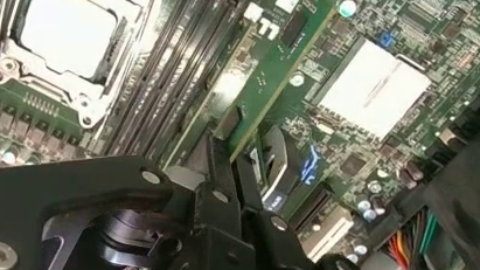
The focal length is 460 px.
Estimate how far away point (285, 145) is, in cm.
22.6
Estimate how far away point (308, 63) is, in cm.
25.2
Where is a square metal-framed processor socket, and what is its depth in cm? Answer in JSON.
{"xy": [77, 14], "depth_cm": 23.8}
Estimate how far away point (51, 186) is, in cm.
9.6
